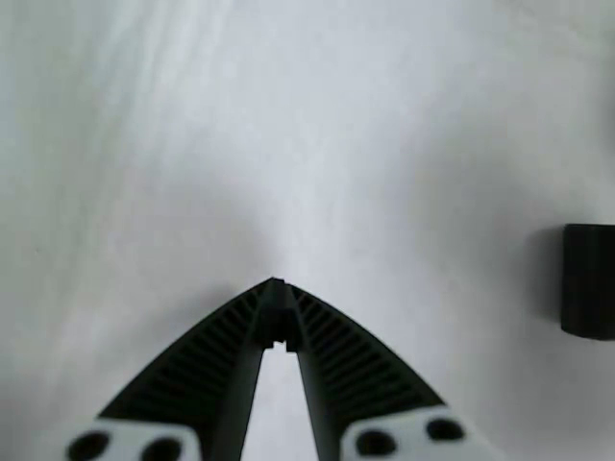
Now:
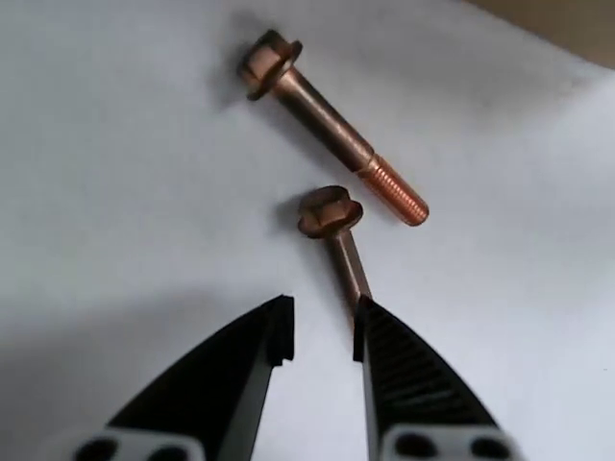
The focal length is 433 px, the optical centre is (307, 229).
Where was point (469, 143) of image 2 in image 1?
out of view
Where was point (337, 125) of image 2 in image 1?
out of view
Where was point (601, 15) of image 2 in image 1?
out of view
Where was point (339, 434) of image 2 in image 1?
out of view
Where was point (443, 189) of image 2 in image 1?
out of view
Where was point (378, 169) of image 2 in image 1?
out of view
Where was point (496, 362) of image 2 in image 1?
out of view
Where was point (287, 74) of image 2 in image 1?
out of view
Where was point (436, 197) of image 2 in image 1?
out of view
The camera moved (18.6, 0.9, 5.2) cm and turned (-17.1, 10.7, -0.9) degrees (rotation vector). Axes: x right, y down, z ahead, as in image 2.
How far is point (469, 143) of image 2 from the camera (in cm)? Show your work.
Same point in image 1: out of view, so can't triangulate
Estimated depth: about 14.9 cm
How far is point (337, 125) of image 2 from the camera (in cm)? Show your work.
Same point in image 1: out of view, so can't triangulate
Estimated depth: about 12.7 cm
